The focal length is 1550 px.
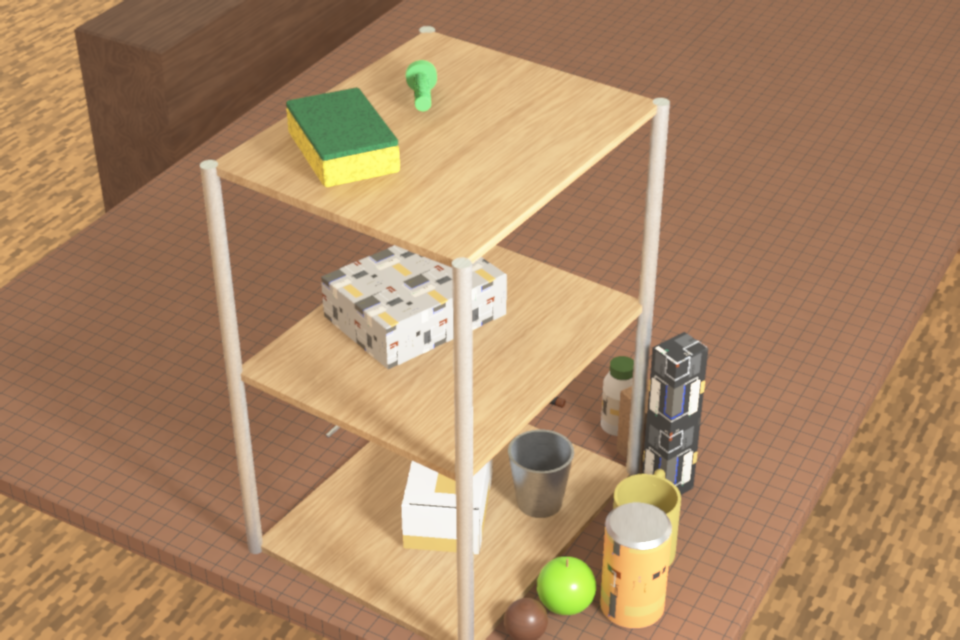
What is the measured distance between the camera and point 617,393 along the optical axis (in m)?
1.804

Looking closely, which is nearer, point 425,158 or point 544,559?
point 425,158

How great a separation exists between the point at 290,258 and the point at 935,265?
2.907 ft

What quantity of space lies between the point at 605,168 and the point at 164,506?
91.6 cm

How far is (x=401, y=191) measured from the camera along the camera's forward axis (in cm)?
136.7

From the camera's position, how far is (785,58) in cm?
262.8

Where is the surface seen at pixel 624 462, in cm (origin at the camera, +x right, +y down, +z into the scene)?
(16.8, 16.5, 180.3)

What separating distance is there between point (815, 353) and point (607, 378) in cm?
31.9

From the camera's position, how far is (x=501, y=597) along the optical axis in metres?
1.620

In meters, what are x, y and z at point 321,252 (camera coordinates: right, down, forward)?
(-0.220, -0.094, 2.156)

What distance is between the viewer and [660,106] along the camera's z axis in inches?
58.72

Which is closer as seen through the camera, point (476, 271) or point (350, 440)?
point (476, 271)

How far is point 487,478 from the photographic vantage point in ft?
5.615

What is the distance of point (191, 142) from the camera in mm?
2706

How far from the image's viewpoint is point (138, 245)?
2.171 m

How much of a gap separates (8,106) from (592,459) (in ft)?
9.118

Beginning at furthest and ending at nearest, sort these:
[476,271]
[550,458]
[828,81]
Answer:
[828,81]
[550,458]
[476,271]
